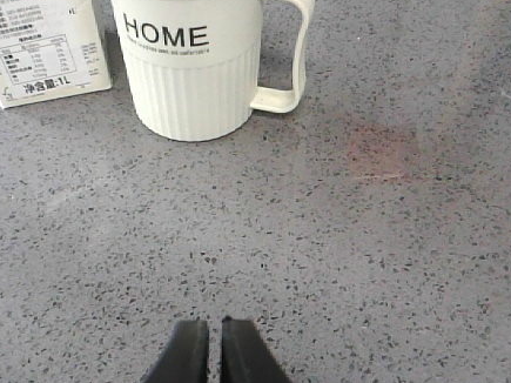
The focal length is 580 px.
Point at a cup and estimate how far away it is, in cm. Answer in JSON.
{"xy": [188, 12], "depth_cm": 27.4}
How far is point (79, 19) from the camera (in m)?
0.328
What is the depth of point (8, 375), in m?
0.254
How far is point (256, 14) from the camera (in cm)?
29.8
